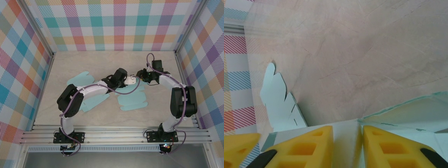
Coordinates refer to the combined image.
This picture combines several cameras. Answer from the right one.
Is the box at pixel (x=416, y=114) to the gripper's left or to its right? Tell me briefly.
Confirmed: right.

